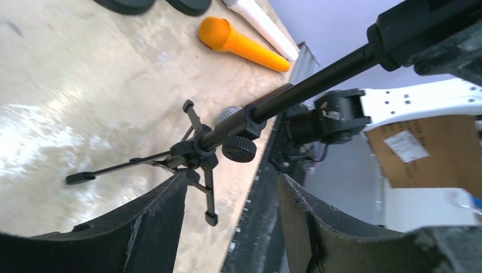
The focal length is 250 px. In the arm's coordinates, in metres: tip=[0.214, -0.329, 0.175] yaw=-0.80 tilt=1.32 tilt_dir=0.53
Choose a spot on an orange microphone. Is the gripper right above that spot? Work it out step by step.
Orange microphone: pixel (220, 36)
Spot straight below the gripper: (129, 202)
Gap right in the image ≈ 0.076 m
Gap up in the image ≈ 0.249 m
Image right, in the arm's axes = (cos(yaw), sin(yaw)) = (cos(-0.80), sin(-0.80)) = (0.697, -0.717)
Image up, in the arm's axes = (-sin(yaw), cos(yaw)) = (0.717, 0.697)
Move = gap right * image right + gap up * image up = 0.076 * (0.697, -0.717) + 0.249 * (0.717, 0.697) = (0.232, 0.119) m
Target = tip + move = (0.214, -0.329) + (0.232, 0.119) = (0.446, -0.210) m
Length of the move = sqrt(0.232^2 + 0.119^2) = 0.261 m
Lined up (within 0.02 m)? 0.261 >= 0.02, so no
